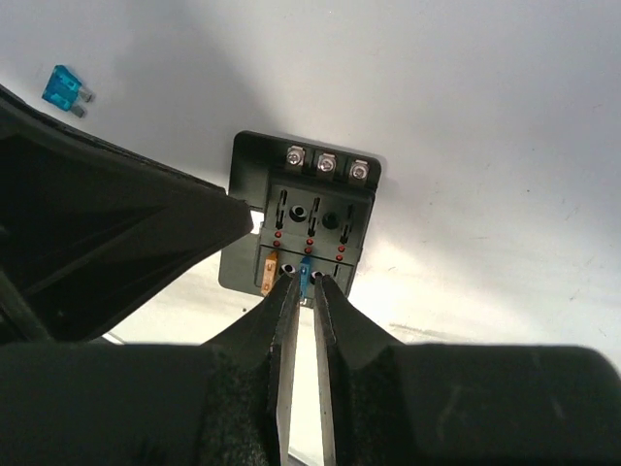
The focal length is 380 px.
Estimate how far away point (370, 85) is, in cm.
16.8
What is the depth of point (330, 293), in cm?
11.6
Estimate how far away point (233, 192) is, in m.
0.192
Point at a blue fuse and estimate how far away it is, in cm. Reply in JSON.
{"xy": [63, 91], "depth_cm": 18.4}
